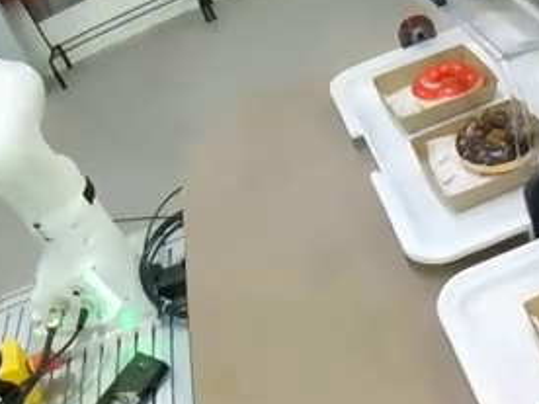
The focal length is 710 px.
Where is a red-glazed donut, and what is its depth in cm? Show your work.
Location: (452, 79)
Opposite edges: (412, 89), (478, 72)
Span in pixels = sqrt((478 - 412)^2 + (89 - 72)^2) = 68 px
Actual span ≈ 9.1 cm
Depth = focal length * actual span / span in pixels = 710 * 9.1 / 68 = 95.0 cm
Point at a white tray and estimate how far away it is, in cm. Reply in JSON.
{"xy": [514, 381], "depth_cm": 56.6}
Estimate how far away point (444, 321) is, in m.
0.62
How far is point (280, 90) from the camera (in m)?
1.13
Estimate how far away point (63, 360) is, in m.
1.02
